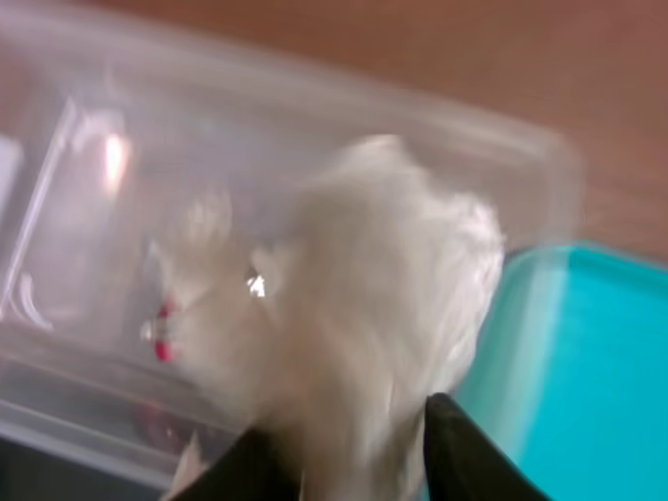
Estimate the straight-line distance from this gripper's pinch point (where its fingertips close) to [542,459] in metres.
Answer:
0.24

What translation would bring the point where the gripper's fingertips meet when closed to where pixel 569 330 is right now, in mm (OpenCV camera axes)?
(145, 17, 183)

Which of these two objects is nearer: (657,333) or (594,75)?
(657,333)

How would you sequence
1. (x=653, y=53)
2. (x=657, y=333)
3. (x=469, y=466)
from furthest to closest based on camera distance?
(x=653, y=53), (x=657, y=333), (x=469, y=466)

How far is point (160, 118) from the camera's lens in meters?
0.32

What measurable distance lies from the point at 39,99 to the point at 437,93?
265 millimetres

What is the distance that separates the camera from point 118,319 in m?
0.31

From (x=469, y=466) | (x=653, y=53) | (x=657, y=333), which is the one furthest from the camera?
(x=653, y=53)

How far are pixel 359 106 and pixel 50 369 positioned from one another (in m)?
0.27

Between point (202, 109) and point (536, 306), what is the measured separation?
25.5 centimetres

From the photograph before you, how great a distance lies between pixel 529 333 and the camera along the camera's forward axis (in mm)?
280

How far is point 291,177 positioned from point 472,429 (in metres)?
0.25

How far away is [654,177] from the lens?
285 mm

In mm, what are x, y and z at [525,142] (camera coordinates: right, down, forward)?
(130, -73, 297)

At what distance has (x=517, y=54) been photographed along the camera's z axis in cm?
30.5

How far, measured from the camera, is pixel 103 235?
0.32m

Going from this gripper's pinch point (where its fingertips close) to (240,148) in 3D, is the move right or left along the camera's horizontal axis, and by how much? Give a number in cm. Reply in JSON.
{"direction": "left", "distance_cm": 6.9}

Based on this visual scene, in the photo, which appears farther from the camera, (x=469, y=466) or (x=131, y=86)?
(x=131, y=86)

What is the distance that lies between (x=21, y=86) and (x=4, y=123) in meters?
0.04

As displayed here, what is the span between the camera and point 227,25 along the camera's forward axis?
33.0 cm

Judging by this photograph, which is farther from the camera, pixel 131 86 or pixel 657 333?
pixel 131 86

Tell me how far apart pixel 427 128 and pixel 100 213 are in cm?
23.0

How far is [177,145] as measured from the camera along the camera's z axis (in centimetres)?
31.8

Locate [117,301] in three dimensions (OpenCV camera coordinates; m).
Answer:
(-0.144, 0.034, 0.312)

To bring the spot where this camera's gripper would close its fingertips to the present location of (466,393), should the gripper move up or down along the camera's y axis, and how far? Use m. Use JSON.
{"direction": "down", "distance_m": 0.056}

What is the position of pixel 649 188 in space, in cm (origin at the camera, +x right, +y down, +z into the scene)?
(21.0, -4.1, 28.5)

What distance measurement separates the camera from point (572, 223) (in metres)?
0.29
